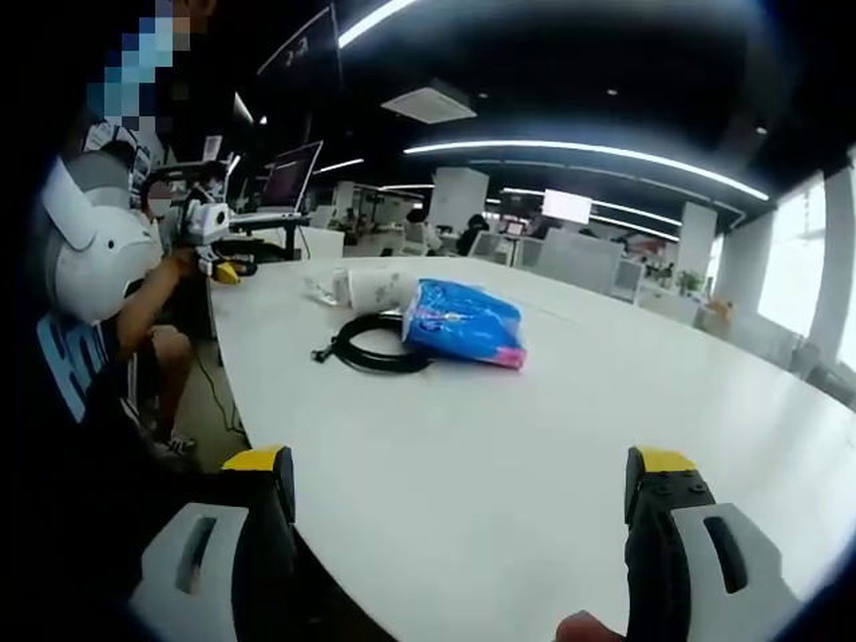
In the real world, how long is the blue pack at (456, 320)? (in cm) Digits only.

12.7

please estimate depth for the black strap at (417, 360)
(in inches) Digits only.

11.3

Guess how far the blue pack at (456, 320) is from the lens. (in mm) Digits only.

304

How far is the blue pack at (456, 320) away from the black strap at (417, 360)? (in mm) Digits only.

60

